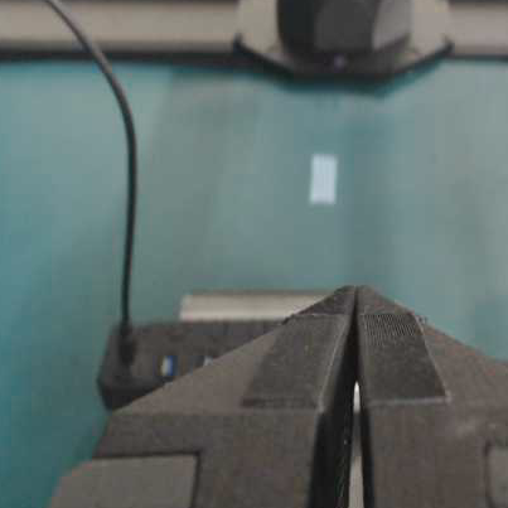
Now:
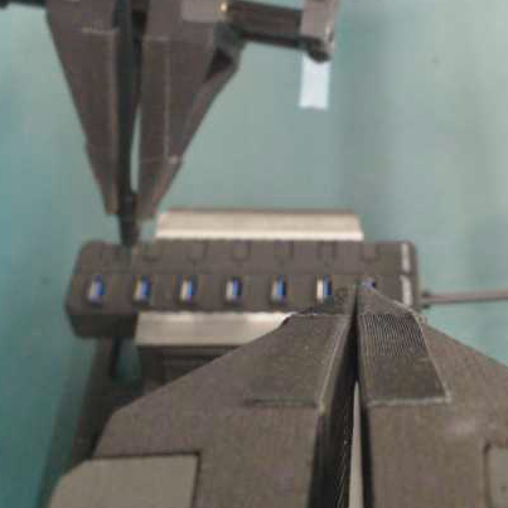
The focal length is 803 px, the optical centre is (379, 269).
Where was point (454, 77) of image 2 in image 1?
[450, 171]
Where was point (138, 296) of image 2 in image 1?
[164, 372]
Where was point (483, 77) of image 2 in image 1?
[477, 170]
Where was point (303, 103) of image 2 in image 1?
[312, 200]
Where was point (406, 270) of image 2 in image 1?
hidden
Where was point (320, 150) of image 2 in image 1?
[329, 239]
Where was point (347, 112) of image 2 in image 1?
[352, 205]
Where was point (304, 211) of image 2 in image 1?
[315, 292]
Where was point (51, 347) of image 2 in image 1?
[81, 423]
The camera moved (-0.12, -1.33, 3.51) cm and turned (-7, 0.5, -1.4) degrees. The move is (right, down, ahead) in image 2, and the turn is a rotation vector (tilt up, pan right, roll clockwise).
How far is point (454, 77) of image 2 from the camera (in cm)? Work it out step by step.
In image 1: (450, 171)
Lens distortion: small
Corrected for the turn = (450, 171) rotated by (7, -0.5, 1.4) degrees = (448, 71)
Disparity in x = 448 - 454 = -6 px, too small to triangulate
Estimated depth ~ 56.4 cm
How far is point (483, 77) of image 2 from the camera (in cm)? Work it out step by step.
In image 1: (477, 170)
Lens distortion: small
Corrected for the turn = (477, 170) rotated by (7, -0.5, 1.4) degrees = (476, 71)
Disparity in x = 476 - 483 = -7 px, too small to triangulate
Estimated depth ~ 56.6 cm
